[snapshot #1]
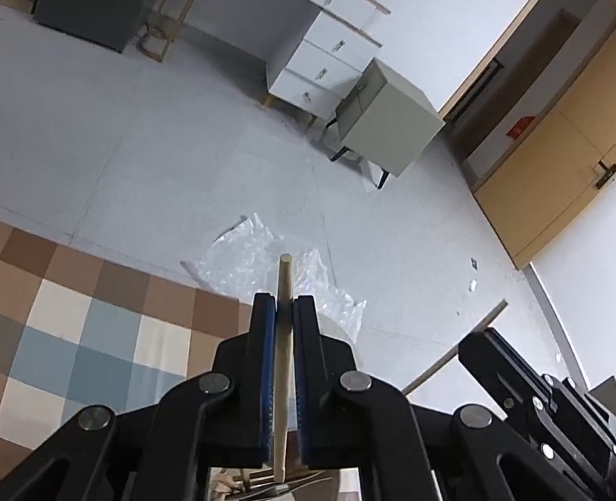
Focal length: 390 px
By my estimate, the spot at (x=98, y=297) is 0.39 metres from the camera.
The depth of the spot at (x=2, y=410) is 0.25 metres.
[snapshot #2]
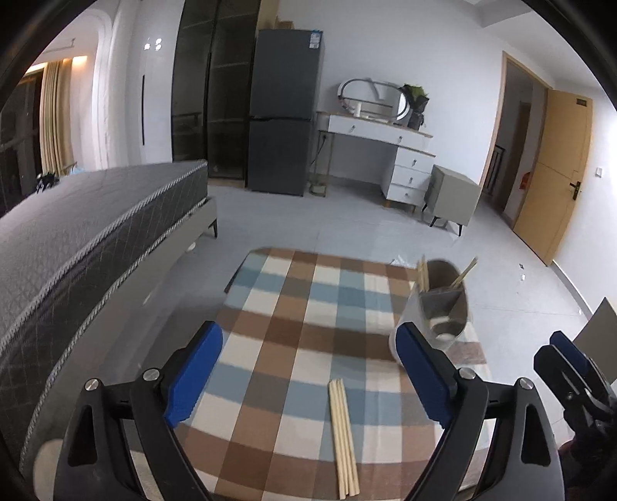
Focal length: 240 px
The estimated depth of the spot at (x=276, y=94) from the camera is 1.40 metres.
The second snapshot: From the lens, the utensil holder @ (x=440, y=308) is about 0.36 metres away.
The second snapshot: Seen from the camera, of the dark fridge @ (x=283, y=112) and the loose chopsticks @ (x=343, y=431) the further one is the dark fridge.
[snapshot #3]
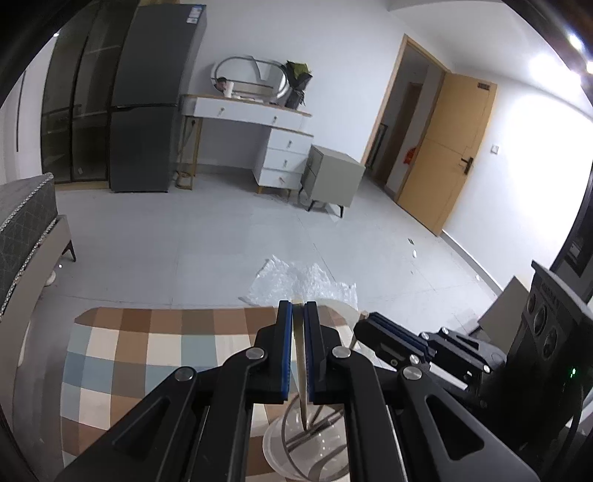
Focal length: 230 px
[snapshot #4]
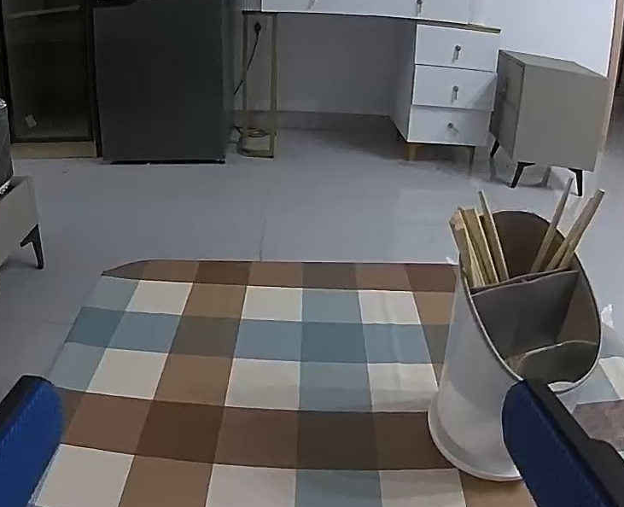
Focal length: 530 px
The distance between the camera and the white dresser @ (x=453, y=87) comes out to 1.88 metres.
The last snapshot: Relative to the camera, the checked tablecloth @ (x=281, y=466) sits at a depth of 0.37 metres.
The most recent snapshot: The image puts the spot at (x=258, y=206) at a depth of 1.63 metres.
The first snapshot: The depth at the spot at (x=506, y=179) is 2.71 metres.
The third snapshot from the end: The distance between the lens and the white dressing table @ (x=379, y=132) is 1.55 metres.
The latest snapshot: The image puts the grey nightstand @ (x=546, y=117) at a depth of 1.73 metres.
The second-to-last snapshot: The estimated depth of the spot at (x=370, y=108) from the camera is 1.92 metres.
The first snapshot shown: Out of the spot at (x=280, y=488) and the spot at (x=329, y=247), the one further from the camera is the spot at (x=329, y=247).
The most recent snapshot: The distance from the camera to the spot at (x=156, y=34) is 1.66 metres.
